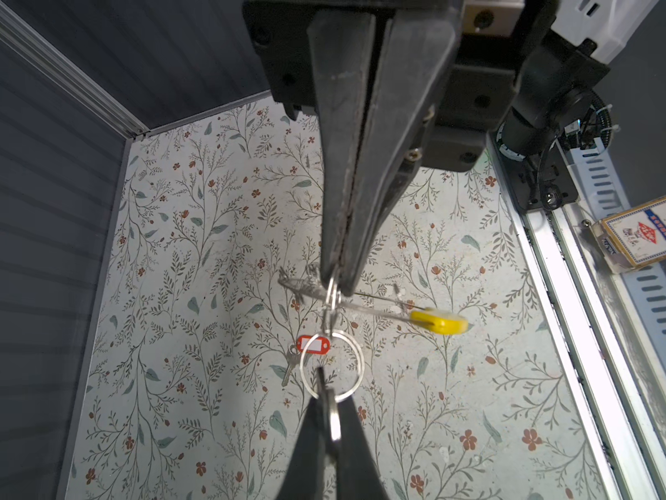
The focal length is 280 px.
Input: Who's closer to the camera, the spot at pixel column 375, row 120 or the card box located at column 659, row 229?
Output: spot at pixel column 375, row 120
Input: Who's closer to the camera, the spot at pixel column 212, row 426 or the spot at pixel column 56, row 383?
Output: spot at pixel column 212, row 426
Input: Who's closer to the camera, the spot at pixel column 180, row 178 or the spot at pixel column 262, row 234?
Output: spot at pixel column 262, row 234
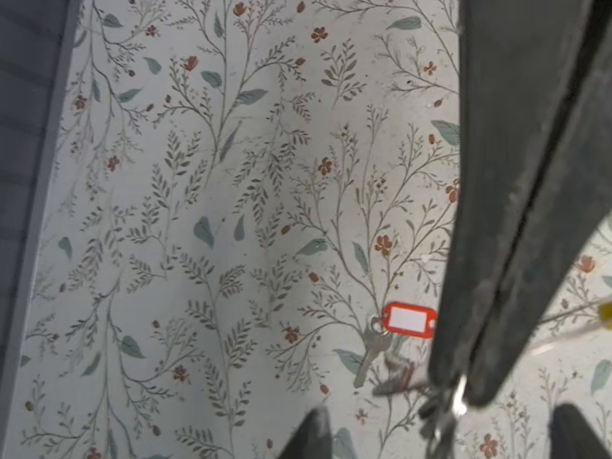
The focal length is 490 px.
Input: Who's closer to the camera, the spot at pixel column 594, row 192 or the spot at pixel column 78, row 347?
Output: spot at pixel column 594, row 192
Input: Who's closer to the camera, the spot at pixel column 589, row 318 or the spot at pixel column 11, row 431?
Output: spot at pixel column 589, row 318
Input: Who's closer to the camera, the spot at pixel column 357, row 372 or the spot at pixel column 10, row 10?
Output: spot at pixel column 357, row 372
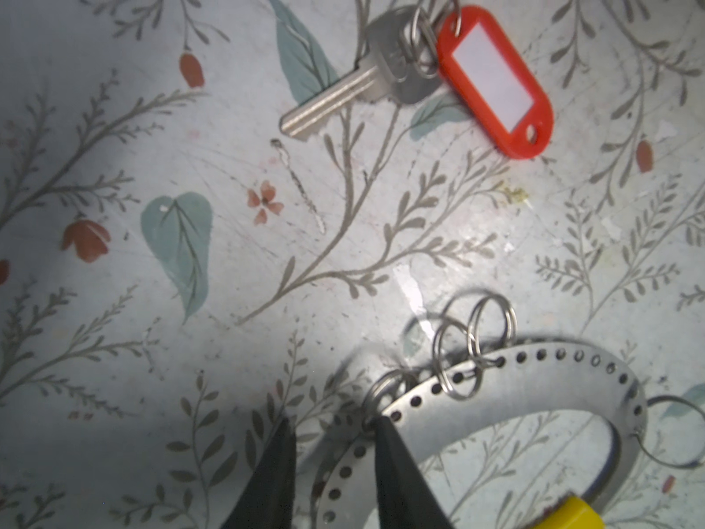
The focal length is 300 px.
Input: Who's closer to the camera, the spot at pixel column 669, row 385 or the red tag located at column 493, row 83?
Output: red tag located at column 493, row 83
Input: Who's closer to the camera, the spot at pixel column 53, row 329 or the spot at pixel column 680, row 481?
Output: spot at pixel column 53, row 329
